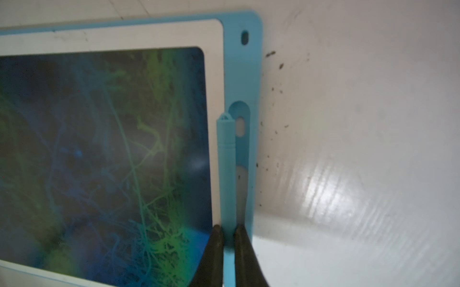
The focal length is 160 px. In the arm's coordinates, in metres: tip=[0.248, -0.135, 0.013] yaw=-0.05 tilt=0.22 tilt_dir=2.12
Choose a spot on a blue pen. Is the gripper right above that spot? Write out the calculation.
Blue pen: pixel (225, 173)
Spot straight below the gripper: (229, 233)
Error right in the picture ≈ -0.001 m
Error up in the picture ≈ 0.037 m
Picture right, in the arm's axes = (cos(yaw), sin(yaw)) = (cos(-0.05), sin(-0.05)) = (0.999, -0.050)
Picture up, in the arm's axes = (-sin(yaw), cos(yaw)) = (0.050, 0.999)
Move = error right * picture right + error up * picture up = -0.001 * (0.999, -0.050) + 0.037 * (0.050, 0.999) = (0.001, 0.037) m
Target = tip + move = (0.248, -0.135) + (0.001, 0.037) = (0.249, -0.098) m
Length of the move = sqrt(0.001^2 + 0.037^2) = 0.037 m
Lined up (within 0.02 m)? 0.037 >= 0.02, so no
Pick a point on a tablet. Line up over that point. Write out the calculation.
Tablet: pixel (239, 62)
Spot straight below the gripper: (229, 233)
Error right in the picture ≈ 0.006 m
Error up in the picture ≈ 0.086 m
Picture right, in the arm's axes = (cos(yaw), sin(yaw)) = (cos(-0.05), sin(-0.05)) = (0.999, -0.050)
Picture up, in the arm's axes = (-sin(yaw), cos(yaw)) = (0.050, 0.999)
Move = error right * picture right + error up * picture up = 0.006 * (0.999, -0.050) + 0.086 * (0.050, 0.999) = (0.010, 0.086) m
Target = tip + move = (0.248, -0.135) + (0.010, 0.086) = (0.258, -0.049) m
Length of the move = sqrt(0.010^2 + 0.086^2) = 0.087 m
Lined up before moving (within 0.02 m)? 0.087 >= 0.02, so no
